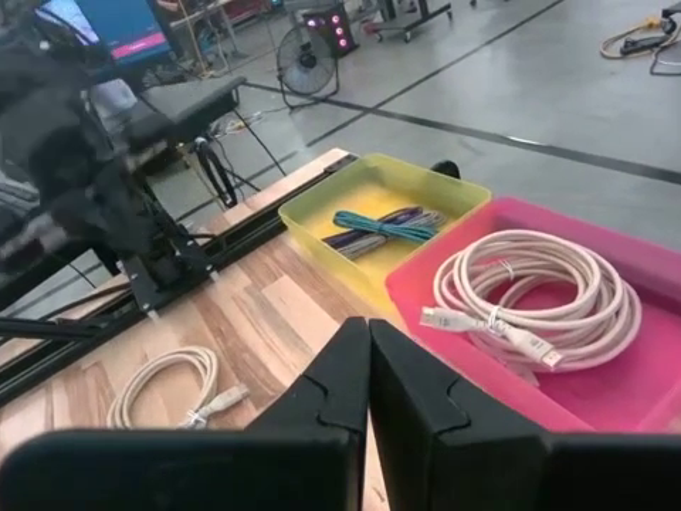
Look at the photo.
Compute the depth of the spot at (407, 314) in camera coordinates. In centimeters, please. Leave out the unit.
48.5
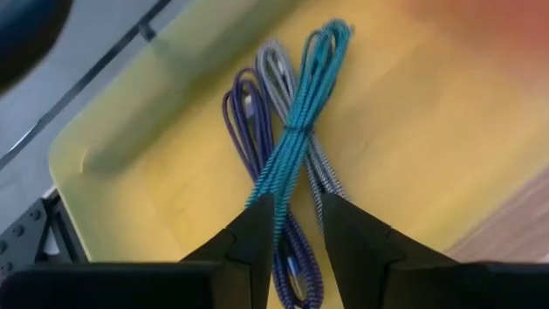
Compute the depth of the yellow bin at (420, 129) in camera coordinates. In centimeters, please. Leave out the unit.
17.3
